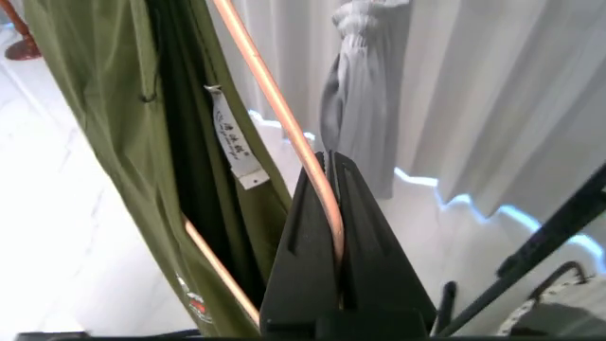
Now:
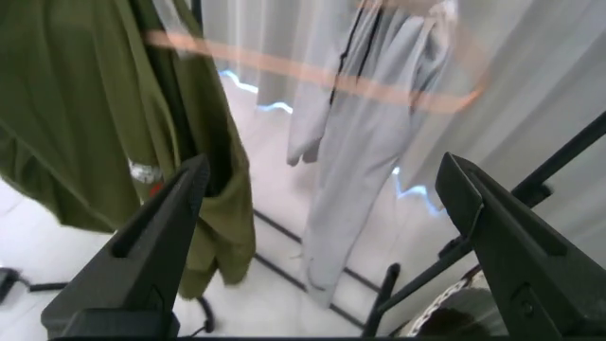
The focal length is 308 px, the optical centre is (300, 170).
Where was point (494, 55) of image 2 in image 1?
[518, 52]
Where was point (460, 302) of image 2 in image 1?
[535, 320]
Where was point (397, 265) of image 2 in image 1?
[452, 284]
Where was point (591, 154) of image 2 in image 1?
out of view
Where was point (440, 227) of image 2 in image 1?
[493, 235]
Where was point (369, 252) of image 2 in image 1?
[421, 272]
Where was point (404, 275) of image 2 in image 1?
[463, 294]
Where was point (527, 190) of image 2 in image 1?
[587, 201]
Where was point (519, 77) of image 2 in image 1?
[550, 69]
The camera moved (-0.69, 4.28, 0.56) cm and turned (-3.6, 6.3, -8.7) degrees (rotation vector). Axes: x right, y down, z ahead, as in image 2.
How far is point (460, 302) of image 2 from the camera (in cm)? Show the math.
Same point in image 1: (535, 320)
Lens distortion: small
With the camera's turn undone = (535, 320) rotated by (3.6, -6.3, 8.7) degrees = (459, 316)
Disparity in y = 316 − 302 = 14 px
Pixels from centre = 316 − 170 = 146 px
Depth = (focal length × move down − pixels from centre × move ahead) / disparity = (308 × 4.28 − 146 × 0.56) / 14 = (1318.24 − 81.76) / 14 = 1236.48 / 14 = 88.3 cm
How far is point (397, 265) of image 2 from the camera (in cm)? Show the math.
Same point in image 1: (452, 284)
Lens distortion: small
With the camera's turn undone = (452, 284) rotated by (3.6, -6.3, 8.7) degrees = (393, 276)
Disparity in y = 276 − 265 = 11 px
Pixels from centre = 276 − 170 = 106 px
Depth = (focal length × move down − pixels from centre × move ahead) / disparity = (308 × 4.28 − 106 × 0.56) / 11 = (1318.24 − 59.36) / 11 = 1258.88 / 11 = 114.4 cm
